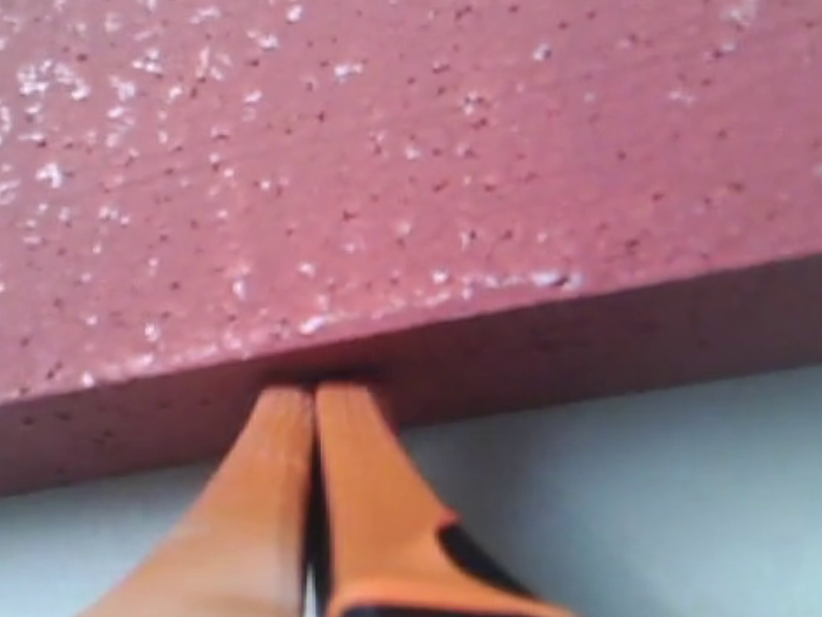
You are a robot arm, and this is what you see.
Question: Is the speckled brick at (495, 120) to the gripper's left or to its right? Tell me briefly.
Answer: right

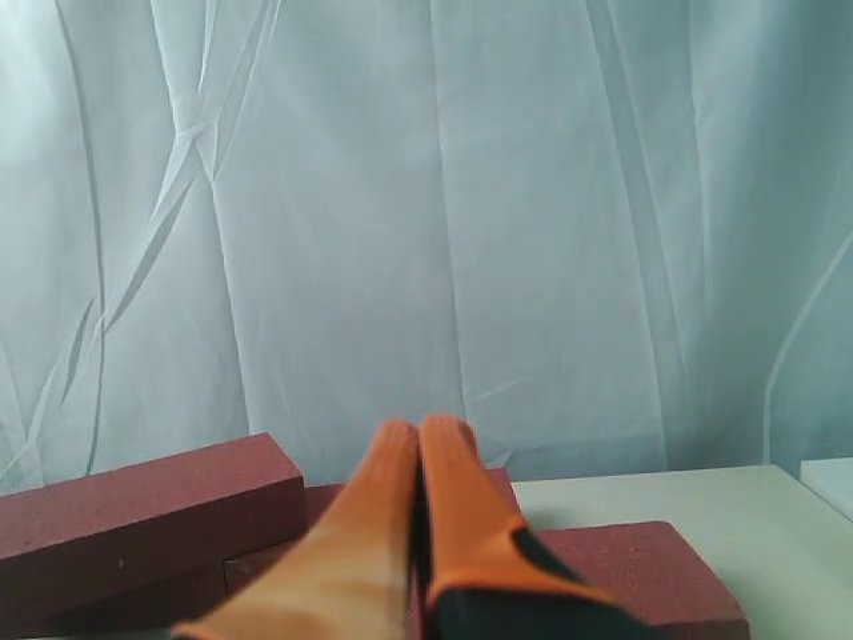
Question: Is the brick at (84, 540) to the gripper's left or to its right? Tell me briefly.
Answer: left

